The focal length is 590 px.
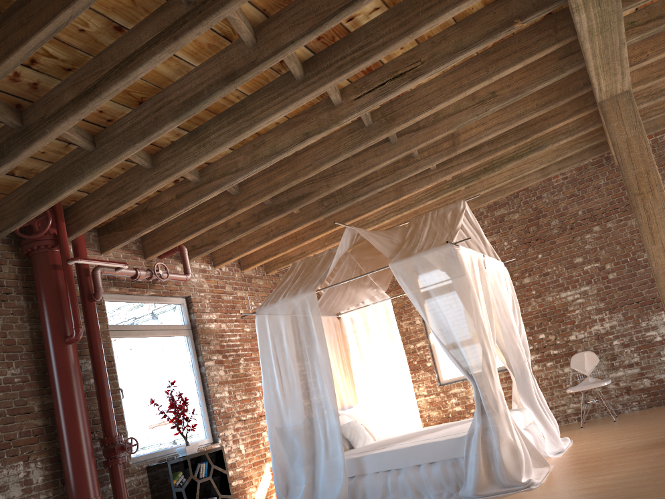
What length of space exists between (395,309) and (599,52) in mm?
5236

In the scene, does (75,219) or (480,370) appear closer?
(480,370)

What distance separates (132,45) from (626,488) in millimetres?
4279

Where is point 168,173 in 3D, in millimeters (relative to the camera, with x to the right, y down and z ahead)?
(-1389, -634, 5166)

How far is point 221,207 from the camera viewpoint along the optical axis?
20.9 feet

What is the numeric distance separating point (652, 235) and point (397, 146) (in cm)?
255

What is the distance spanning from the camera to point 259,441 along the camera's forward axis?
7.46m

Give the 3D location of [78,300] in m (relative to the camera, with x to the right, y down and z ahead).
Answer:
(-2.49, 0.51, 5.90)

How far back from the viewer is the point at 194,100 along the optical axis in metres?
4.29

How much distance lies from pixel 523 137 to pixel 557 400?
11.9ft

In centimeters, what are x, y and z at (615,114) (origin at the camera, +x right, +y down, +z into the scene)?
(258, -123, 542)

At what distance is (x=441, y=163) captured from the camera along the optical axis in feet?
23.2

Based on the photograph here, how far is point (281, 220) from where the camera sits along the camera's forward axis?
742cm

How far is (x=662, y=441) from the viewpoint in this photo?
16.5ft

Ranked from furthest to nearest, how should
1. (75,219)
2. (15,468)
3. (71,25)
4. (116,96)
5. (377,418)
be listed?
1. (377,418)
2. (75,219)
3. (15,468)
4. (116,96)
5. (71,25)

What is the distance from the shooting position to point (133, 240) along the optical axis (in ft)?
22.3

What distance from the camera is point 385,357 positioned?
7.21 meters

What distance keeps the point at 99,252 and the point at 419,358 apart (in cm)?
479

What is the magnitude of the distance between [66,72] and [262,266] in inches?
200

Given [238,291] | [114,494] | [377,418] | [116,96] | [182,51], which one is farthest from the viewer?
[238,291]

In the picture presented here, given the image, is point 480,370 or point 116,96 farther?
point 480,370

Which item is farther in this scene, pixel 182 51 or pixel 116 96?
pixel 116 96

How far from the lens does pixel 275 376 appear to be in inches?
228
